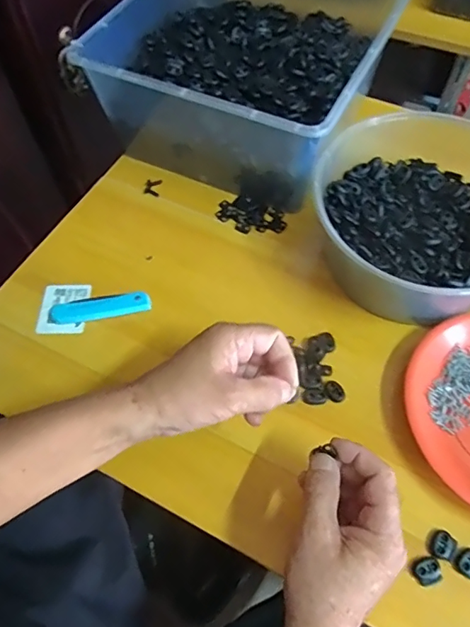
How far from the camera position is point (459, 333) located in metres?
0.479

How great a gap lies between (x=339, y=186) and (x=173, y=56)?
0.266 meters

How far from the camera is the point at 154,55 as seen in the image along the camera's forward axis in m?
0.608

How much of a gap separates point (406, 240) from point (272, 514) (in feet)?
0.933

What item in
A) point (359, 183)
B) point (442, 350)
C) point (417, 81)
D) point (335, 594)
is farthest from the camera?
point (417, 81)

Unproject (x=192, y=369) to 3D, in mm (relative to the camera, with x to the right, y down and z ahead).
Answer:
(-30, 40, 360)

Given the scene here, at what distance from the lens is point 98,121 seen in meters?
0.721

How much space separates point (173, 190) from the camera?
2.004 ft

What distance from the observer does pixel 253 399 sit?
14.30 inches

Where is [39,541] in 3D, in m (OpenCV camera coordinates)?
(-0.192, 0.225, 0.502)

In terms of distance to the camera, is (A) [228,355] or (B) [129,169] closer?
(A) [228,355]

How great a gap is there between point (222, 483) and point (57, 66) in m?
0.545

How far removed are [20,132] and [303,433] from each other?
1.768 feet

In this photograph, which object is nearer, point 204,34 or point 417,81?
point 204,34

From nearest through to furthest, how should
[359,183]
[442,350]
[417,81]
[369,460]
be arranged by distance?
1. [369,460]
2. [442,350]
3. [359,183]
4. [417,81]

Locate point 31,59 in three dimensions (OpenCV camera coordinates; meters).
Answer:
(-0.247, -0.309, 0.599)

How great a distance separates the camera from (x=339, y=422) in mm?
458

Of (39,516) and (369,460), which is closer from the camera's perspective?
(369,460)

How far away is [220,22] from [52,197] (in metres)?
0.358

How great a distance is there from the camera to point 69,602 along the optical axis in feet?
1.558

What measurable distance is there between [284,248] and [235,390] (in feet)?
0.855

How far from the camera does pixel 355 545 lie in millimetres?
328

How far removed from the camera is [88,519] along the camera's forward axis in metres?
0.535
